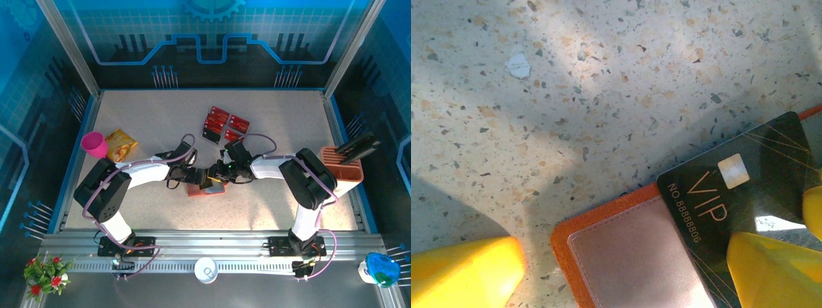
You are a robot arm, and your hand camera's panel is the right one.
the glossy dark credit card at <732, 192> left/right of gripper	Right.
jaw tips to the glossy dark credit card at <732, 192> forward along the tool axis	1.0 centimetres.
